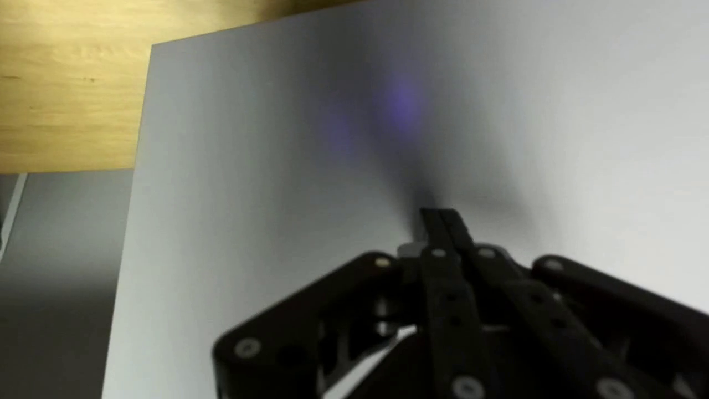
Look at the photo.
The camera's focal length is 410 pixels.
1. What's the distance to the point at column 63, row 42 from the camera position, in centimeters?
60.8 cm
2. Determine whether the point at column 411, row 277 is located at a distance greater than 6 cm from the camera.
Yep
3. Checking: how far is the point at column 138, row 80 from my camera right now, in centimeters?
69.6 cm
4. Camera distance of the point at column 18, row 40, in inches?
23.3 in
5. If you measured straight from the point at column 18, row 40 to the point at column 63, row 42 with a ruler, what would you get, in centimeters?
5.7 cm
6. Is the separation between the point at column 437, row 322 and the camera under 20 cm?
Yep
